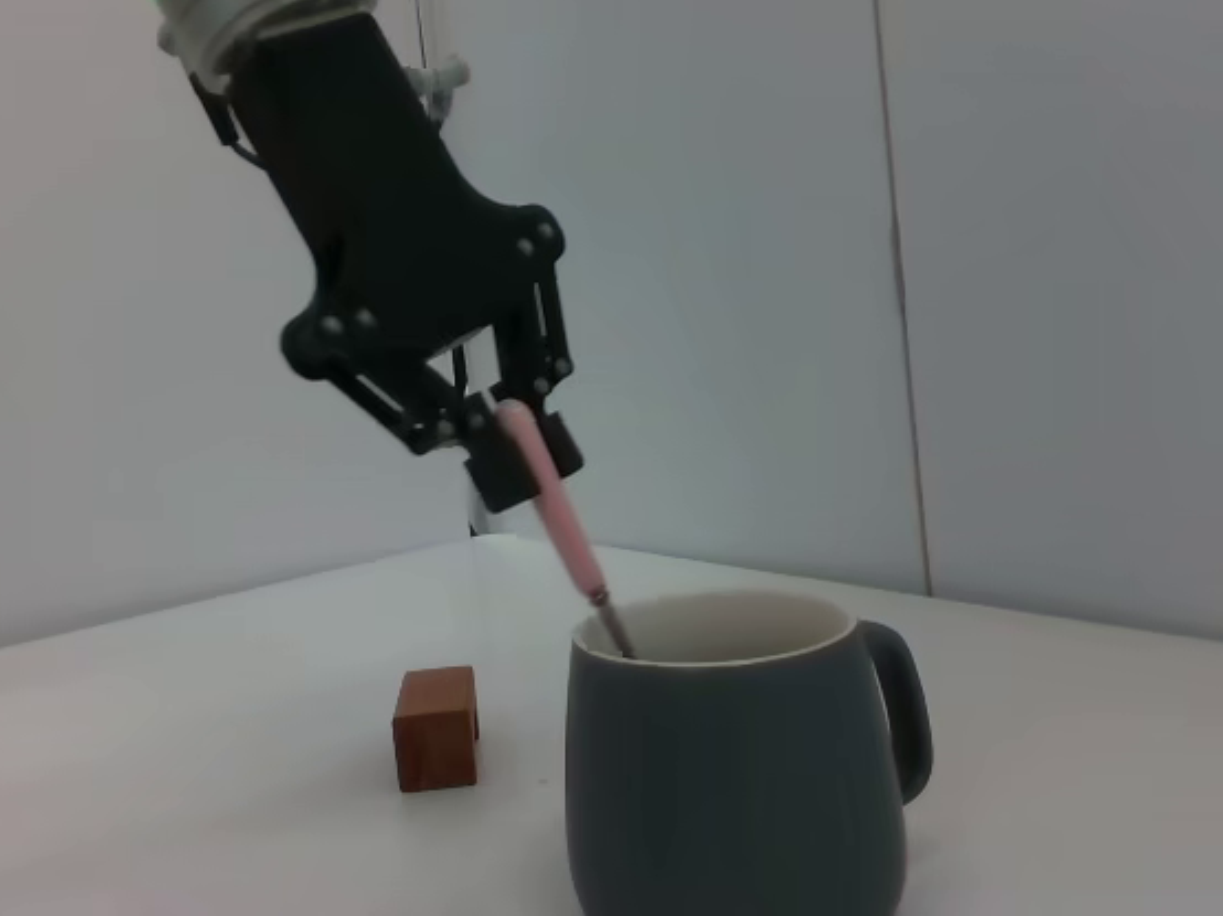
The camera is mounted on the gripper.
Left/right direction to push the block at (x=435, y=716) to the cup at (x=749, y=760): right.
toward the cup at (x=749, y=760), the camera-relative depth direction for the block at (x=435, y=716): closer
